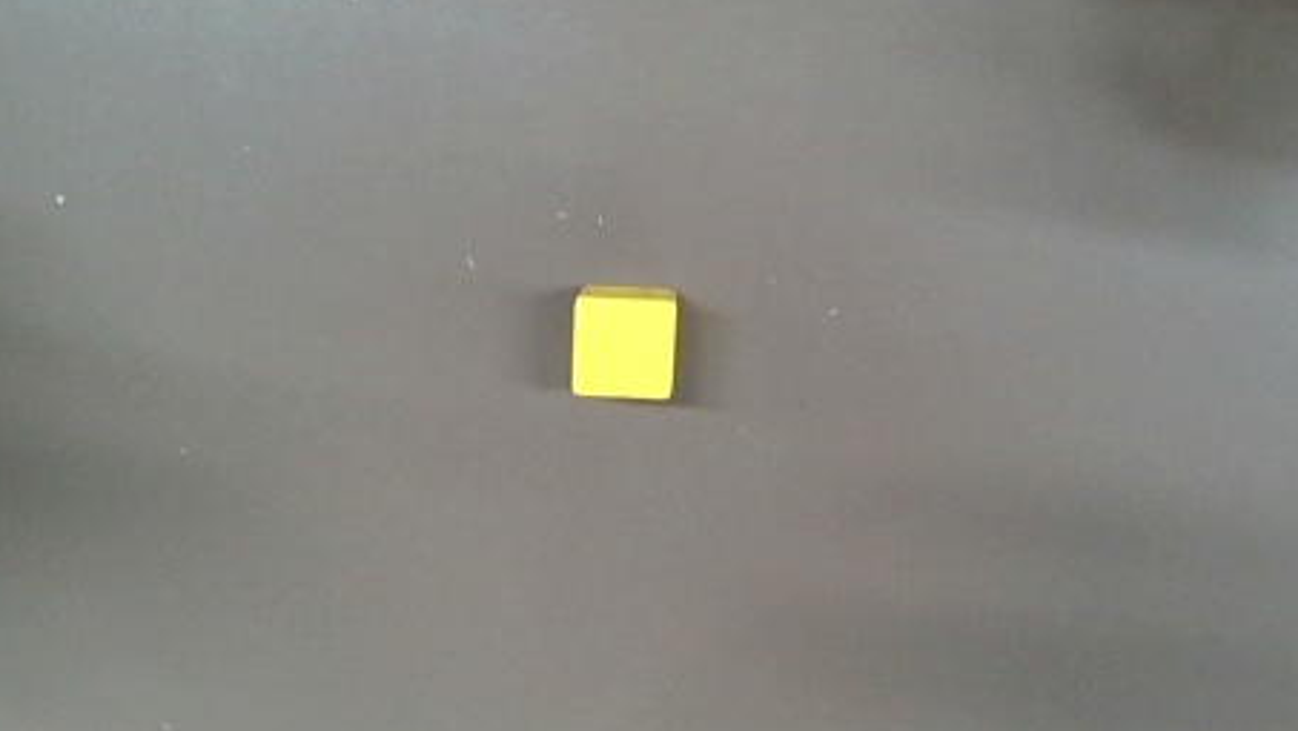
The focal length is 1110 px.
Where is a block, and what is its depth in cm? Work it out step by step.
Position in the image: (626, 342)
Edges: (621, 401), (627, 286)
Apparent size = sqrt((627 - 621)^2 + (401 - 286)^2) = 115 px
Physical size: about 5.6 cm
Depth = focal length * physical size / apparent size = 1110 * 5.6 / 115 = 54.1 cm
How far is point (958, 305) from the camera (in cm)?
58.6
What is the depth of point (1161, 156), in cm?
56.7
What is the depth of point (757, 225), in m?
0.579
